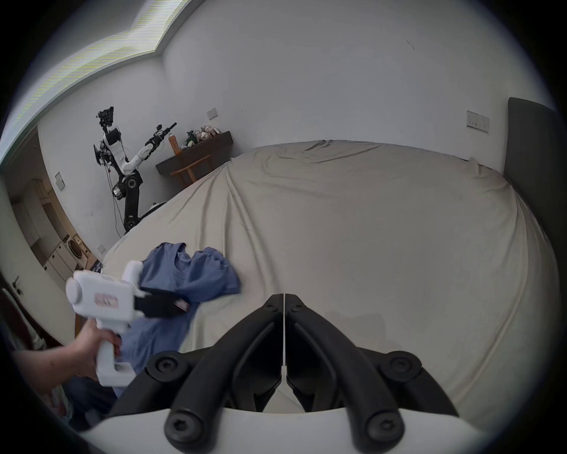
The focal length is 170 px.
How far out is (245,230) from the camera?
18.04 inches

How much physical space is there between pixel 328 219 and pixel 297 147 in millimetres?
836

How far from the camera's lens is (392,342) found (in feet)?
0.55

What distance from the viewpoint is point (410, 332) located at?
0.548 feet

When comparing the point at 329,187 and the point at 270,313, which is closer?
the point at 270,313

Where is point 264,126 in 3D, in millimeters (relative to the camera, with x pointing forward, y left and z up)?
(1253, 159, 854)

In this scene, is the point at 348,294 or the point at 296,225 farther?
the point at 296,225

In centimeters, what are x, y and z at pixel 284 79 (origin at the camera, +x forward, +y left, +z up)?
(88.7, -1.1, 104.3)

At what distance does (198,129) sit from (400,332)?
2.41 metres

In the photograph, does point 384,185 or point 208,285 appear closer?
point 208,285

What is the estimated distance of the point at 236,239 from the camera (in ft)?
1.43

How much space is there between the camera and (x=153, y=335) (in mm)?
237

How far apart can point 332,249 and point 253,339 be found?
0.29 metres

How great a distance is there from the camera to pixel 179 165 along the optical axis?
1.25m

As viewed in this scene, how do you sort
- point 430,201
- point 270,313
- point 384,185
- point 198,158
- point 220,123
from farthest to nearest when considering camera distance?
point 220,123, point 198,158, point 384,185, point 430,201, point 270,313

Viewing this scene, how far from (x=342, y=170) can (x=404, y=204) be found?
30.8cm

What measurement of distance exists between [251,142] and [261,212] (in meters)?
1.23

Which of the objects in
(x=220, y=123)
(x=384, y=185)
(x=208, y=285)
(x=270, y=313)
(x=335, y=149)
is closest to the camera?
(x=270, y=313)

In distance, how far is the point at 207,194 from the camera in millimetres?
765

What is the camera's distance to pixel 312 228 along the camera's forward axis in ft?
1.32

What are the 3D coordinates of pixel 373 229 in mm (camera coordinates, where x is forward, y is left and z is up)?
(348, -205, -5)

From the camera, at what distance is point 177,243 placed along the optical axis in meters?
0.47
